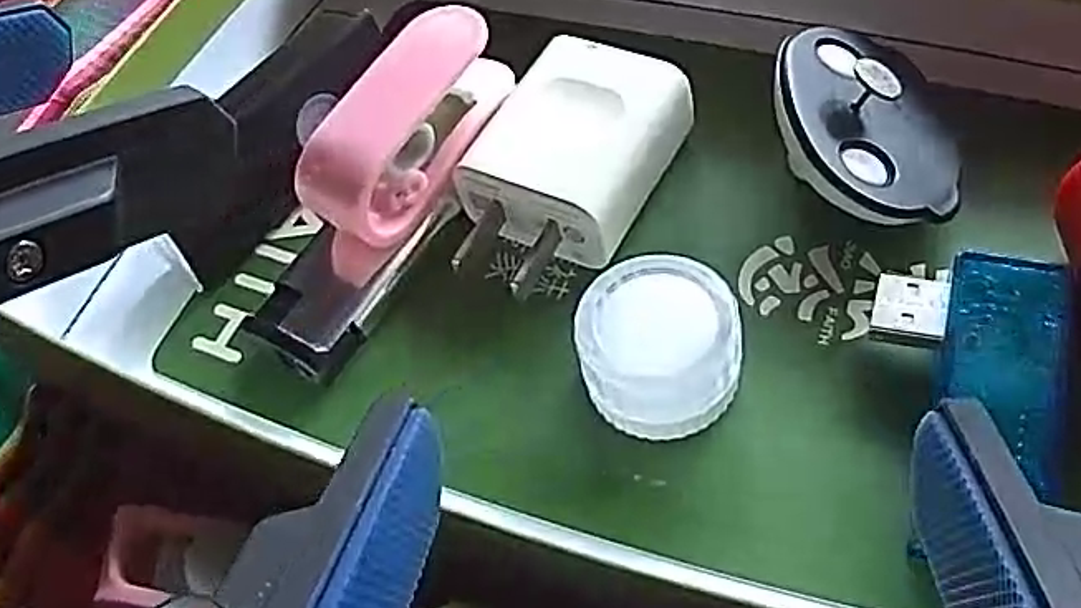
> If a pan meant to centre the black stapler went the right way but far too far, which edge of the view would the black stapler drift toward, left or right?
right
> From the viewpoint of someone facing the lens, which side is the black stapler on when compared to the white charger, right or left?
right
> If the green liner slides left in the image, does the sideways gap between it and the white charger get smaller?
yes
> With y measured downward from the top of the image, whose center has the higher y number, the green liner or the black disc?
the green liner
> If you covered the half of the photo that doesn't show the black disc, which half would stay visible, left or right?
right
